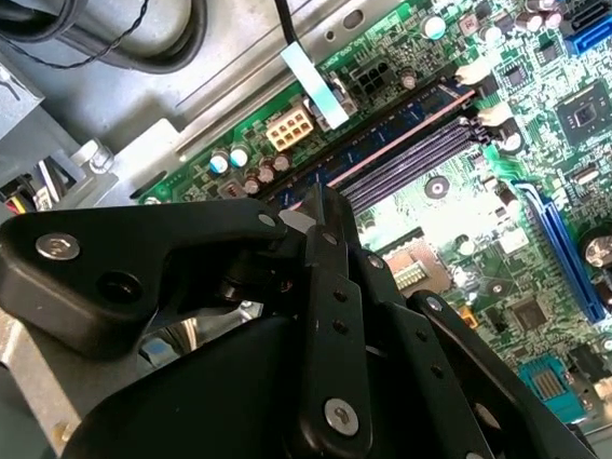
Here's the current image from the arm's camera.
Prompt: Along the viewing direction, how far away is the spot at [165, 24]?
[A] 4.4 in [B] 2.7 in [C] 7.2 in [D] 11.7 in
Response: [C] 7.2 in

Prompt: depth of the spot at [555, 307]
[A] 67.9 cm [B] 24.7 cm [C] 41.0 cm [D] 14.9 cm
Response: [B] 24.7 cm

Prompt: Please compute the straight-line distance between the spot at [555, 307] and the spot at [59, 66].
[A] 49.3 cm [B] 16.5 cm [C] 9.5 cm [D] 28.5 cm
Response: [D] 28.5 cm

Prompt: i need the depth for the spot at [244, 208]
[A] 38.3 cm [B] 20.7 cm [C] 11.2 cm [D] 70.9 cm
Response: [C] 11.2 cm

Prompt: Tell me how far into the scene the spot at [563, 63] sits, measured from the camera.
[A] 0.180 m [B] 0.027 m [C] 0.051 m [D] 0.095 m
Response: [A] 0.180 m

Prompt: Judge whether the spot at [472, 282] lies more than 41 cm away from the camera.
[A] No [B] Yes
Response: [A] No

